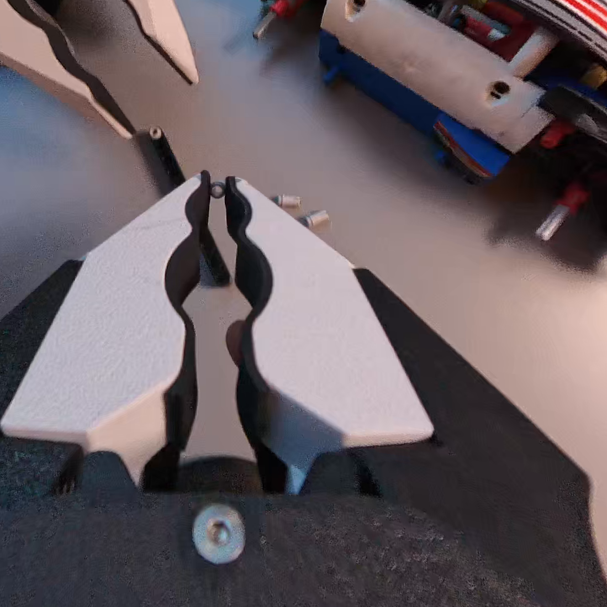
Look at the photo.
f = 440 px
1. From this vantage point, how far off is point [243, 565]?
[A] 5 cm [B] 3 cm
[A] 5 cm
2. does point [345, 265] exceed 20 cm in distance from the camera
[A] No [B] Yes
[A] No
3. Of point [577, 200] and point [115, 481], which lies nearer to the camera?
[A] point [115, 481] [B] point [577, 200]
[A] point [115, 481]
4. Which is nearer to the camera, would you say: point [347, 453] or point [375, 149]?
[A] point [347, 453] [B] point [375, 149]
[A] point [347, 453]
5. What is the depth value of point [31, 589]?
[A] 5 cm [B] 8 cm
[A] 5 cm
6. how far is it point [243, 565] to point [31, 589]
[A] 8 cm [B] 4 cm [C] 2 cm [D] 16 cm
[C] 2 cm
